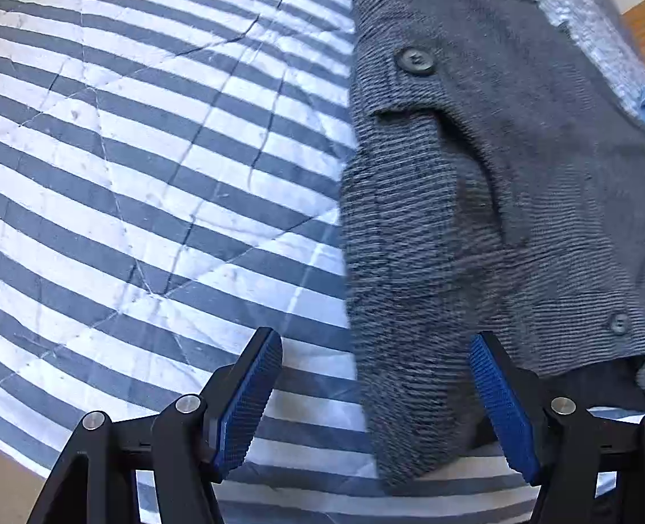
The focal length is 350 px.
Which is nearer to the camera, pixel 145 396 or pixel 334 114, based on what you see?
pixel 145 396

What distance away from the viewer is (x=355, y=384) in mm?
133

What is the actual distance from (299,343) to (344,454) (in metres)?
0.049

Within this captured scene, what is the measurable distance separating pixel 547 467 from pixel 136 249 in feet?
0.446

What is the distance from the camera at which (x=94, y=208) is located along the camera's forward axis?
4.39 inches

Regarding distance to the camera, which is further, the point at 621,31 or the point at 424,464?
the point at 621,31

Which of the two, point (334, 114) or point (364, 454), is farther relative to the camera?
point (334, 114)

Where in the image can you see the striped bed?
[117,148]

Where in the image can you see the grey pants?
[495,170]

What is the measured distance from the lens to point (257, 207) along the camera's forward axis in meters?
0.135

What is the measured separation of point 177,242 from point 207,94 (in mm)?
65

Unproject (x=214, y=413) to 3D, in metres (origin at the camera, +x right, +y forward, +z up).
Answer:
(-0.026, 0.073, -0.034)

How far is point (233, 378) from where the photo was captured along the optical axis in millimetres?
86

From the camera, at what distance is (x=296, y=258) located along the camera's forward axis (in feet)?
0.445

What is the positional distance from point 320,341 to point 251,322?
0.089ft

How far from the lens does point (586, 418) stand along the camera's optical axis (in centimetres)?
5.8

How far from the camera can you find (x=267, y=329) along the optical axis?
109 mm

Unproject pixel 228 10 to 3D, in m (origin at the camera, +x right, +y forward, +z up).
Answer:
(-0.055, 0.147, 0.128)

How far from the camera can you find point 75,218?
108 mm
